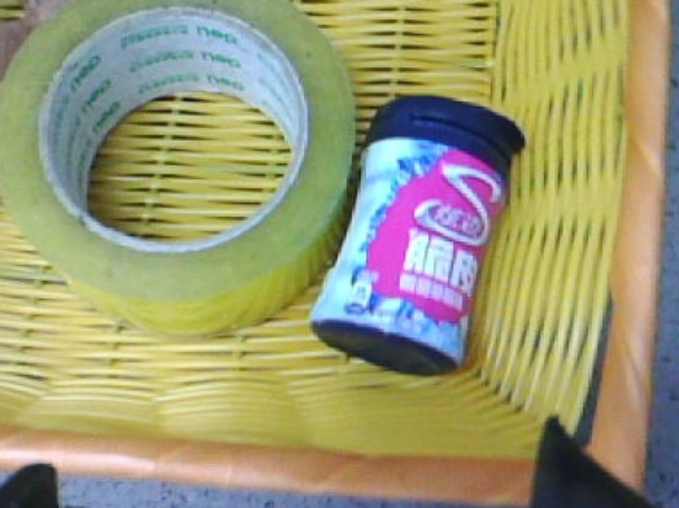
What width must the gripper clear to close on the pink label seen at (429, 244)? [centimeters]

roughly 3.3 cm

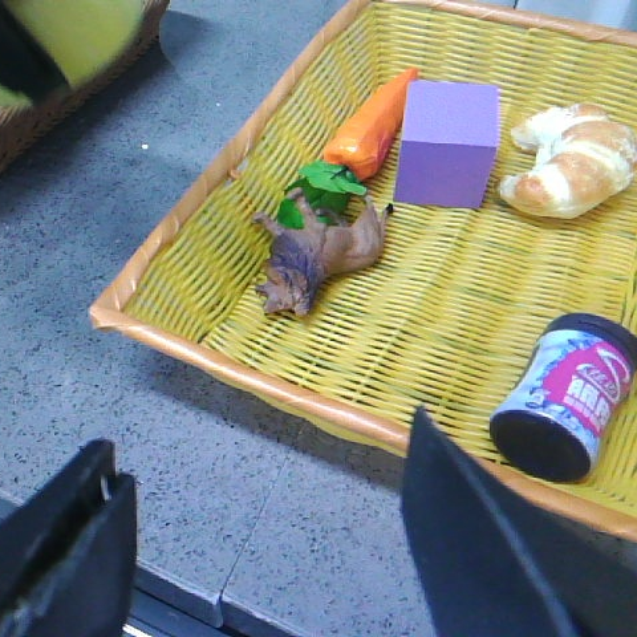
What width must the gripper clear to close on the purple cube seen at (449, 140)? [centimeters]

roughly 6.0 cm

